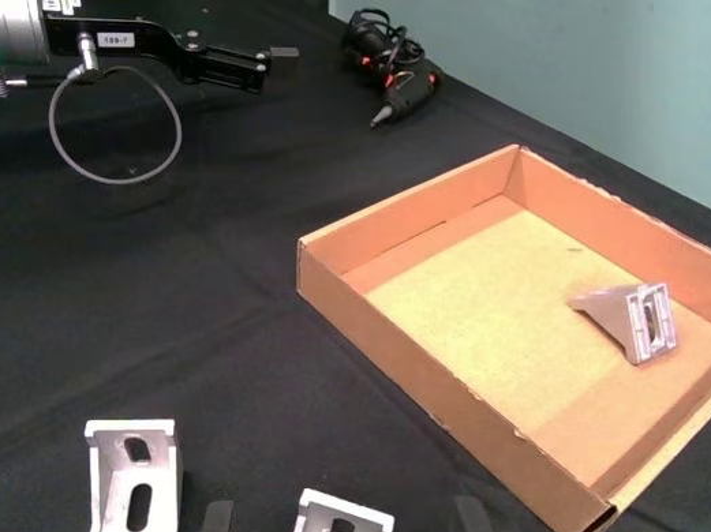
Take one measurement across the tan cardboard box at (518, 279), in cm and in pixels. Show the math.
True size ≈ 20.4 cm
Opposite edges: (419, 185), (690, 440)
Apparent size = √((690 − 419)² + (440 − 185)²) = 372 px
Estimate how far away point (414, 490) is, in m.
0.25
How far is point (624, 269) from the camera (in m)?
0.36
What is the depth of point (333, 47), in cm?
59.4
